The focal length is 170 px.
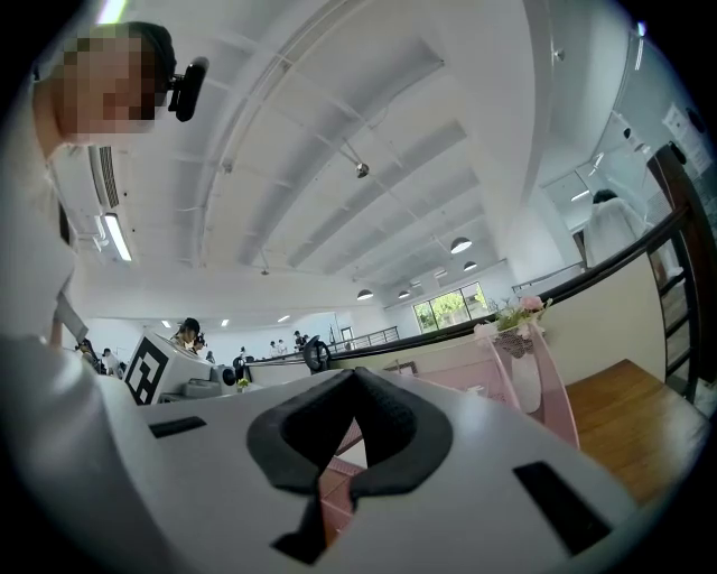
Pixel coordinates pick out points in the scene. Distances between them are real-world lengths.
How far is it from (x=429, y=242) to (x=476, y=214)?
5.242 ft

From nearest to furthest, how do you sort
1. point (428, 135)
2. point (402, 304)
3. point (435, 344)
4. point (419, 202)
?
point (435, 344) < point (428, 135) < point (419, 202) < point (402, 304)

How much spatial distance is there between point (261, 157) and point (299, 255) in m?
2.848

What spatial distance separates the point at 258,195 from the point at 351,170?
1633 millimetres

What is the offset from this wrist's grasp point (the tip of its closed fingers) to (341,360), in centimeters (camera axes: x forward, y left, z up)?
(78.9, 8.0, -37.1)

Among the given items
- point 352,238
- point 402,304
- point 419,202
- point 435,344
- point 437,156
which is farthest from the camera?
point 402,304

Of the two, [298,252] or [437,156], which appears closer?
[437,156]

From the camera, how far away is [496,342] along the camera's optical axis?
322 millimetres

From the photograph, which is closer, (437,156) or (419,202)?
(437,156)

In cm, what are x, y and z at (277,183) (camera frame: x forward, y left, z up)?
(234.5, 128.1, 163.5)

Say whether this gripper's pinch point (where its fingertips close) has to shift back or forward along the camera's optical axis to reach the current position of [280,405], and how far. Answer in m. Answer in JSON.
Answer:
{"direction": "back", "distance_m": 0.048}

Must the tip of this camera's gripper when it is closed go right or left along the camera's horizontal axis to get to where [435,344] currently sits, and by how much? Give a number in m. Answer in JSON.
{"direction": "right", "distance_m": 0.308}

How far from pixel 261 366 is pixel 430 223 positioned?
476.8 cm

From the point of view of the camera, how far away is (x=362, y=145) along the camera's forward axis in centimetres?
215.3

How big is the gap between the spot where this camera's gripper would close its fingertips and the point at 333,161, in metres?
2.803

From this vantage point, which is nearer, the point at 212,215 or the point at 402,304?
the point at 212,215

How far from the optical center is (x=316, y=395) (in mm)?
69

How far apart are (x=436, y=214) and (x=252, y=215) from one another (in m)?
4.177

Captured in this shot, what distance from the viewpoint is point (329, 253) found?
15.424 feet

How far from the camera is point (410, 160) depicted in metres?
2.599

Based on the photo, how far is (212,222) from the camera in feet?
7.627

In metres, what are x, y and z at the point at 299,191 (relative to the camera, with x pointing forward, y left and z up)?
(2.511, 0.942, 1.544)

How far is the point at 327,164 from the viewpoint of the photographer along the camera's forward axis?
215.0cm

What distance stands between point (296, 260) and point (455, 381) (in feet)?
15.841

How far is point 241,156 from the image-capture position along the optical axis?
1637mm

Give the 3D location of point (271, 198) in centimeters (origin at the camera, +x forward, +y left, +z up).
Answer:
(262.3, 150.4, 151.5)

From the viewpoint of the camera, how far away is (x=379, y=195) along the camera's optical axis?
3136 millimetres
